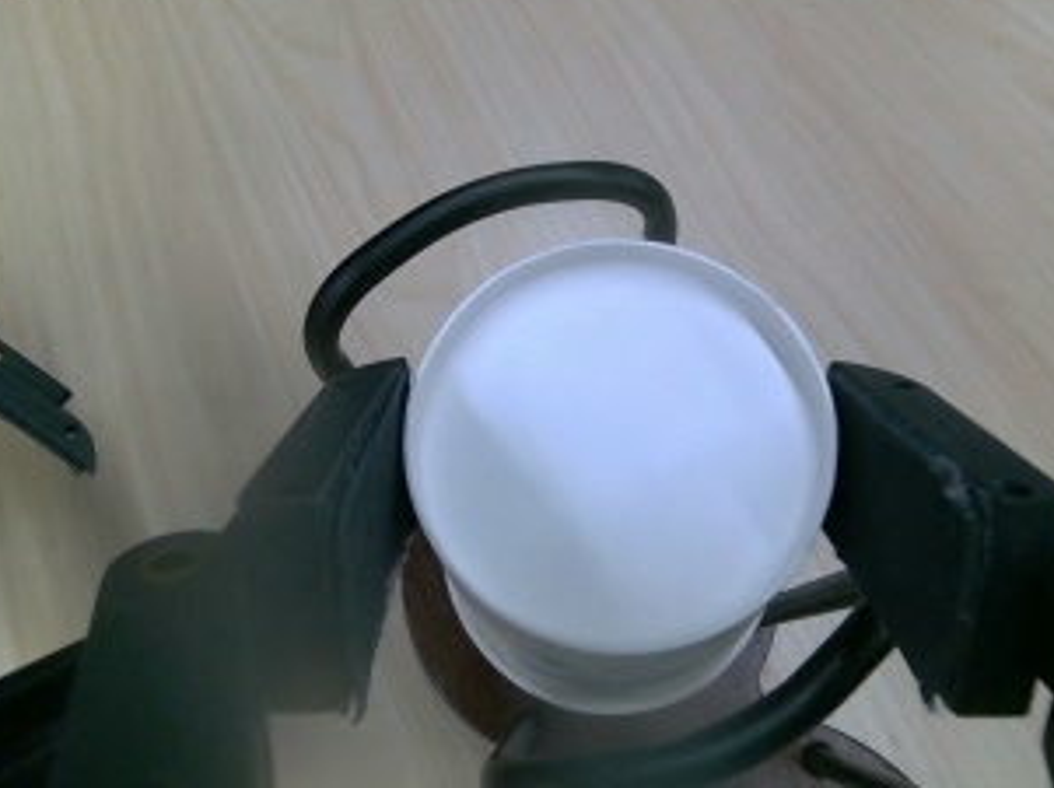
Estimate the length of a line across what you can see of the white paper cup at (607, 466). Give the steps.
Real size ≈ 4.5 cm
Edges: (431, 346), (778, 583)
Size in pixels = √((778 - 431)² + (583 - 346)²) = 420 px
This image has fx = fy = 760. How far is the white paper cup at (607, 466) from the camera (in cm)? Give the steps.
Depth = focal length · real size / size in pixels = 760 · 4.5 / 420 = 8.1 cm
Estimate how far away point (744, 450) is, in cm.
8.1
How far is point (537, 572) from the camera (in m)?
0.077
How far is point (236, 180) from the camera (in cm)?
28.6
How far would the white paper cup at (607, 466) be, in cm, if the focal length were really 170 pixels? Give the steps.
Depth = focal length · real size / size in pixels = 170 · 4.5 / 420 = 1.8 cm
